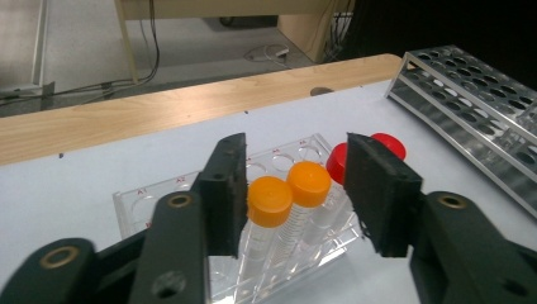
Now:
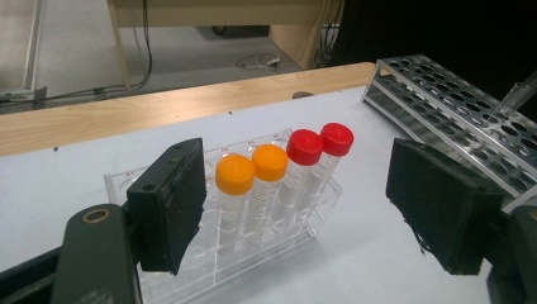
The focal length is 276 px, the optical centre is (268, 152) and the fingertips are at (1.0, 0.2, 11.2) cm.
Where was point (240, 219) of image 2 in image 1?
[269, 247]
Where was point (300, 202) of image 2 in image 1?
[335, 220]
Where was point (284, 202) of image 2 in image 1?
[318, 222]
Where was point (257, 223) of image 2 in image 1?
[288, 247]
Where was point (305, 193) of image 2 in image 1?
[341, 210]
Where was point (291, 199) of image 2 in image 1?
[326, 220]
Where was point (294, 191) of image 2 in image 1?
[330, 212]
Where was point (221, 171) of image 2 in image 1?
[253, 199]
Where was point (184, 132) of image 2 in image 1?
[197, 134]
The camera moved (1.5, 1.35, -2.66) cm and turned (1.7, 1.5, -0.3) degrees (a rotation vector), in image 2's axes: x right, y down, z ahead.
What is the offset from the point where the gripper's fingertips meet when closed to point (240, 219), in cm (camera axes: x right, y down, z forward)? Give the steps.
Same point in image 1: (269, 247)
Lens distortion: small
Without the rotation = (269, 247) rotated by (-1.7, -1.5, 0.3) degrees = (261, 256)
Shift in y = 256 - 219 = 37 px
Pixels from centre = 256 - 152 = 104 px
Depth = (focal length · move down - pixels from centre · move ahead) / shift = (276 · 1.35 - 104 · (-2.66)) / 37 = (372.6 - (-276.64)) / 37 = 649.24 / 37 = 17.5 cm
Right of the camera = (x - centre x) · depth / focal length = (240 - 268) · 17.5 / 276 = -1.8 cm
Down from the camera = (y - centre y) · depth / focal length = (219 - 152) · 17.5 / 276 = 4.2 cm
Offset = (right, down, depth) - fingertips = (-1.8, 4.2, 17.5) - (1.0, 0.2, 11.2) = (-2.8, 4.0, 6.3) cm
Between the fingers? no
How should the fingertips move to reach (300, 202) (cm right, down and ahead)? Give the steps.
Same point in image 1: (335, 220)
Lens distortion: small
Without the rotation = (335, 220) rotated by (-1.7, -1.5, 0.3) degrees = (328, 229)
Shift in x = 328 - 300 = 28 px
Pixels from centre = 328 - 268 = 60 px
Depth = (focal length · move right - pixels from centre · move ahead) / shift = (276 · 1.5 - 60 · (-2.66)) / 28 = (414 - (-159.6)) / 28 = 573.6 / 28 = 20.5 cm
Right of the camera = (x - centre x) · depth / focal length = (300 - 268) · 20.5 / 276 = 2.4 cm
Down from the camera = (y - centre y) · depth / focal length = (202 - 152) · 20.5 / 276 = 3.7 cm
Offset = (right, down, depth) - fingertips = (2.4, 3.7, 20.5) - (1.0, 0.2, 11.2) = (1.4, 3.5, 9.3) cm
Between the fingers? no
